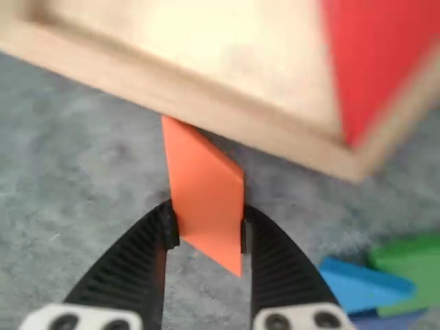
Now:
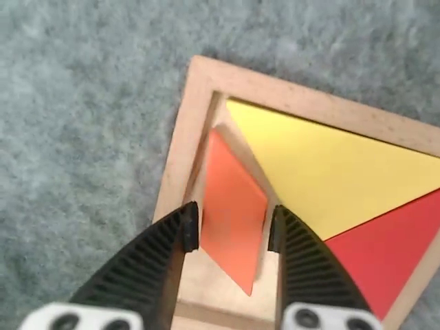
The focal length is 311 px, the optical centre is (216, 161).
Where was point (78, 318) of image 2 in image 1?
on the gripper
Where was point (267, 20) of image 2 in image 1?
out of view
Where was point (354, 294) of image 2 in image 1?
on the gripper
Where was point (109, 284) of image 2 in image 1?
on the gripper
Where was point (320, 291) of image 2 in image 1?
on the gripper
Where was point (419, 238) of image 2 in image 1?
out of view
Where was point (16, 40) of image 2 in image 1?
out of view
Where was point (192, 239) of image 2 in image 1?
on the gripper
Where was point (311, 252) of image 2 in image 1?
on the gripper
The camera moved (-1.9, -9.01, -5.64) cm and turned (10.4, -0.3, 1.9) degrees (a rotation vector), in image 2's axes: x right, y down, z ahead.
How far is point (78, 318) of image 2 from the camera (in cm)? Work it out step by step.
In image 1: it moves with the camera, so can't triangulate
Depth by eye ≈ 7.2 cm
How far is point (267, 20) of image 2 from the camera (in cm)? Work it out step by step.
In image 1: out of view, so can't triangulate
Depth by eye ≈ 11.1 cm
